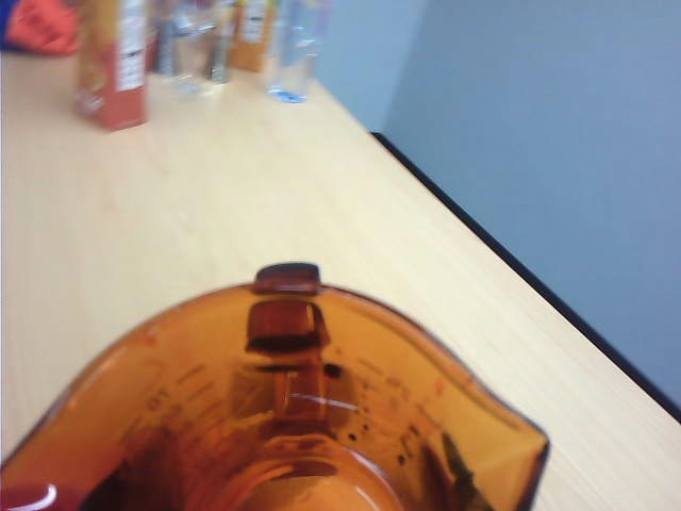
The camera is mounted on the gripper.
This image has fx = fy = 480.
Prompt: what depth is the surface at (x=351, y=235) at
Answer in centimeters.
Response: 59.9 centimeters

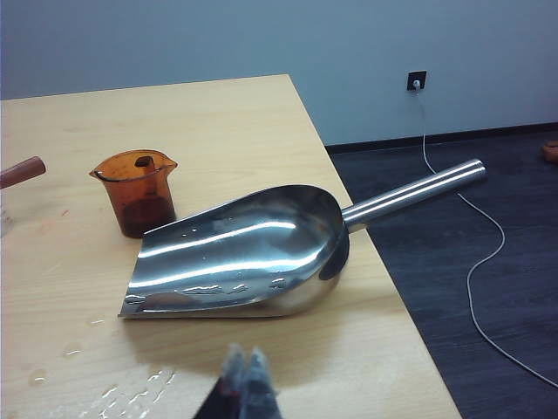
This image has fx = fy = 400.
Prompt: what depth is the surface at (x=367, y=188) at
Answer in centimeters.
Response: 183.6 centimeters

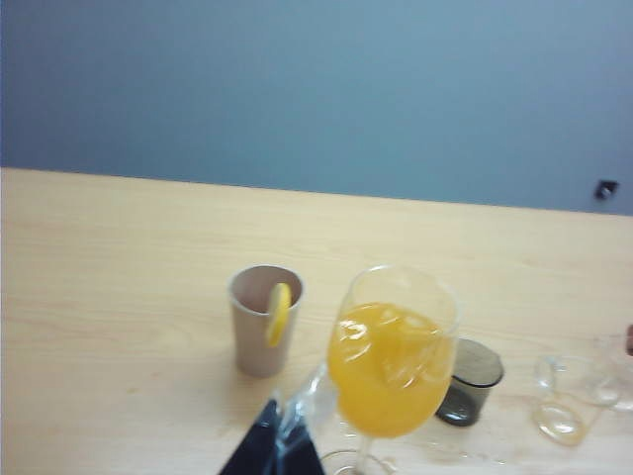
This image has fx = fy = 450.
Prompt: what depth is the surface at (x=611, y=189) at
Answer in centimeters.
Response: 205.0 centimeters

